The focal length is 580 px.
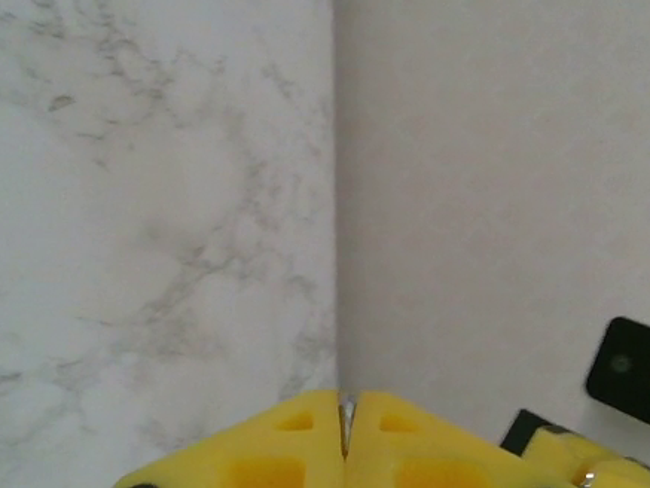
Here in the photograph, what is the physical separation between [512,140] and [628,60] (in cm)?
14.0

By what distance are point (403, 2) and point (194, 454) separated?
65.5 centimetres

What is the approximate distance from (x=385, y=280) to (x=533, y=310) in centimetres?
16.9

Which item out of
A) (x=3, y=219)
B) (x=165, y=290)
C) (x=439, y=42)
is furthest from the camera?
(x=439, y=42)

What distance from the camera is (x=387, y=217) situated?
2.210 feet

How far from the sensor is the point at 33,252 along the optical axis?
0.727 feet

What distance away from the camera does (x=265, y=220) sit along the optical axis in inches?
17.50

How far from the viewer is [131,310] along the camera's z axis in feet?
0.92

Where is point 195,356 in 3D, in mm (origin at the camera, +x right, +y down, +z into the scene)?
(-76, 66, 344)

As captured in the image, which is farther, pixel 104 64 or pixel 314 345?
pixel 314 345

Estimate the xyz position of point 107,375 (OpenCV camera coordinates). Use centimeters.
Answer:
(-9.8, 5.9, 26.5)

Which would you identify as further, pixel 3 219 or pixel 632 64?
pixel 632 64

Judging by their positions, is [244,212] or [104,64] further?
[244,212]

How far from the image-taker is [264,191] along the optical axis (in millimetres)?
440

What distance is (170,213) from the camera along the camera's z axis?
314mm

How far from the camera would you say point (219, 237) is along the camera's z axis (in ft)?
1.22

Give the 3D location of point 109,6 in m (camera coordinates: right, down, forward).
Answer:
(-0.097, -0.106, 0.262)

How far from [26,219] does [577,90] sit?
1.858 feet

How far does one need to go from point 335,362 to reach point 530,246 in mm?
252

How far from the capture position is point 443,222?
65.9cm

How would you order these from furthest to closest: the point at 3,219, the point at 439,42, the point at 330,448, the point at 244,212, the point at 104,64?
the point at 439,42 > the point at 244,212 > the point at 104,64 > the point at 3,219 > the point at 330,448

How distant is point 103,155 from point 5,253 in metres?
0.07

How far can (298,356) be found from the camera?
1.723 ft
